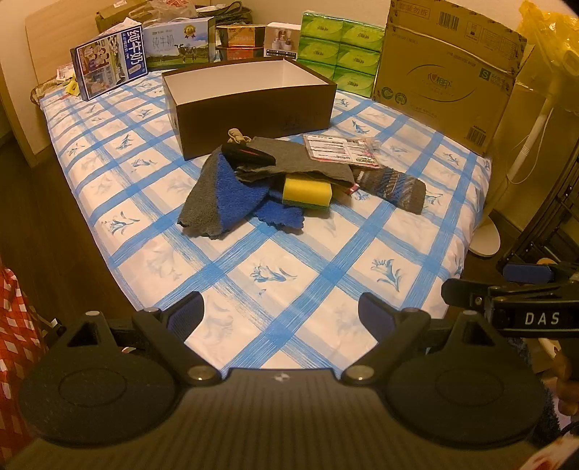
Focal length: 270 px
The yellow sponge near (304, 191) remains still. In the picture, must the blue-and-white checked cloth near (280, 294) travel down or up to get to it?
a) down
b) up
b
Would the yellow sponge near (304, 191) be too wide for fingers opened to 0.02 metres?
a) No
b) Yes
b
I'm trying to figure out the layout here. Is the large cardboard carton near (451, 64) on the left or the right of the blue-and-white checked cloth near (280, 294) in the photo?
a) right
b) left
a
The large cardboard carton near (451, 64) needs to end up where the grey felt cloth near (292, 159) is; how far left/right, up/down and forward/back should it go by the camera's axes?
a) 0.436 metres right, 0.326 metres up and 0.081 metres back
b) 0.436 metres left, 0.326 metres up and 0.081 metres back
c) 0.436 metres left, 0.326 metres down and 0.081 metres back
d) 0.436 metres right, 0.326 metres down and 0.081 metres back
c
